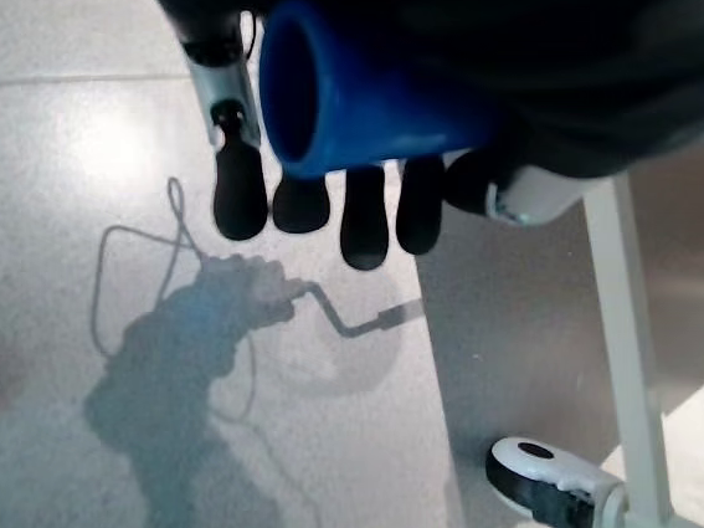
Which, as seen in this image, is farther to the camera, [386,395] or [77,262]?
[386,395]

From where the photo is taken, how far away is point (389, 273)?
48.3 centimetres

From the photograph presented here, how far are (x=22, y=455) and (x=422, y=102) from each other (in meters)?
0.423

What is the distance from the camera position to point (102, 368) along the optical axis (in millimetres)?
344

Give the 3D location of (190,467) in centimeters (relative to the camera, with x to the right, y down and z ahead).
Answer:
(-16.1, 20.3, 37.8)

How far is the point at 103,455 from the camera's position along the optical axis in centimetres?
34.4

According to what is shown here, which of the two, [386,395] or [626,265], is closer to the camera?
[626,265]

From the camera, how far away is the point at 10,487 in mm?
311

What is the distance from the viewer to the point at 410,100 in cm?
7.6

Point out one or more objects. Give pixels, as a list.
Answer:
- caster wheel (551, 483)
- pale bed leg (623, 327)

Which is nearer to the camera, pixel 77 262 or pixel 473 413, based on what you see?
pixel 77 262

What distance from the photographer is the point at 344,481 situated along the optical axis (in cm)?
45.3

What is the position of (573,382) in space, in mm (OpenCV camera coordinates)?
(352, 189, 621)

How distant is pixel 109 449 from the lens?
34.6 centimetres

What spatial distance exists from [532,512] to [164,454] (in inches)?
16.39

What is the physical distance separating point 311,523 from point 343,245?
429mm

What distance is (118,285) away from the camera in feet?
1.154

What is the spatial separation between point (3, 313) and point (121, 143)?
0.574 ft
